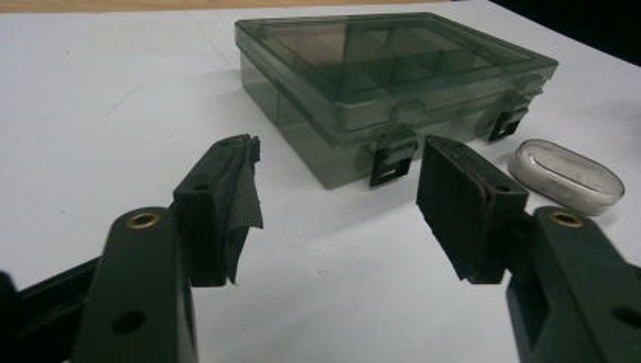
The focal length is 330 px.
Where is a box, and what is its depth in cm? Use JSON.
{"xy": [359, 96], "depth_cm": 15.7}
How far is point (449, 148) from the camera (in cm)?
9.9
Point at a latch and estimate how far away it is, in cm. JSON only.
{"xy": [396, 147], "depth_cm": 17.8}
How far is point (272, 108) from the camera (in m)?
0.214
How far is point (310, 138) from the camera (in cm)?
18.3
